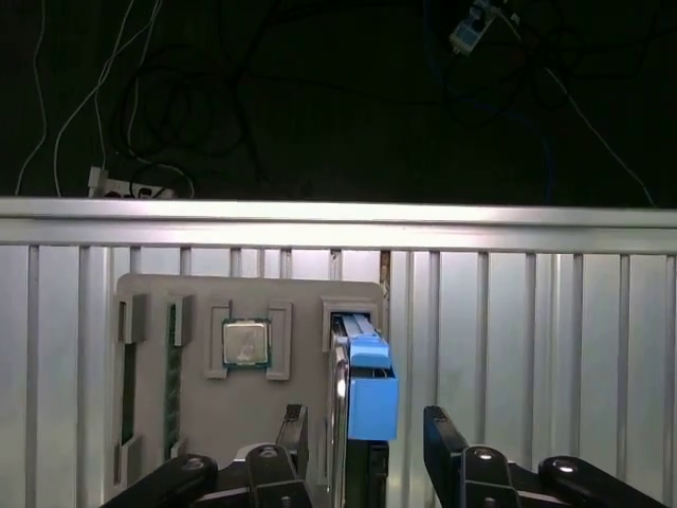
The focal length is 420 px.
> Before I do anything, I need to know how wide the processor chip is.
3.3cm
